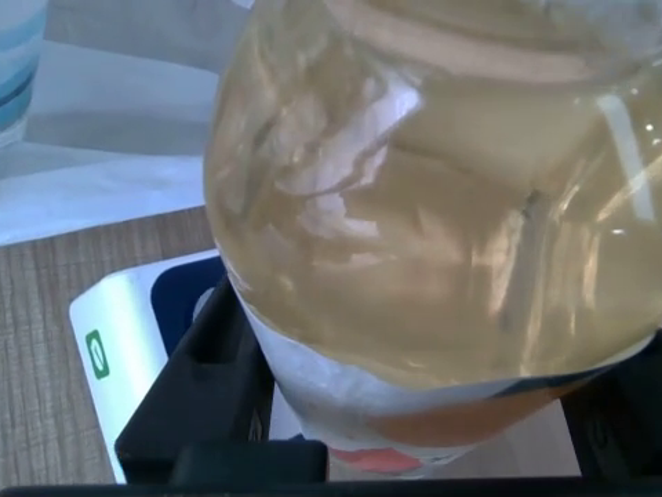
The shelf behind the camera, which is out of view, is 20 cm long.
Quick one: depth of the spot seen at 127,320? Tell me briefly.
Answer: About 166 mm from the camera.
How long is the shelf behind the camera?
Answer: The shelf is 20 cm long.
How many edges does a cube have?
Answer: A cube has twelve edges.
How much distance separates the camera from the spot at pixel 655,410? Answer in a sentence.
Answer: Its depth is about 65 mm.
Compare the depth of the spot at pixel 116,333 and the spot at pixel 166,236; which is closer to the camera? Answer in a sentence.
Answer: The spot at pixel 116,333 is in front.
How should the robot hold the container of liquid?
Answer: Firmly but gently, without squeezing hard.
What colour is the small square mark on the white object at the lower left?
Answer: The small square mark is green.
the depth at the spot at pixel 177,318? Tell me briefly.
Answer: Close to 174 mm.
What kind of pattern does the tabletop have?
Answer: The tabletop has a streaky wood-grain pattern.
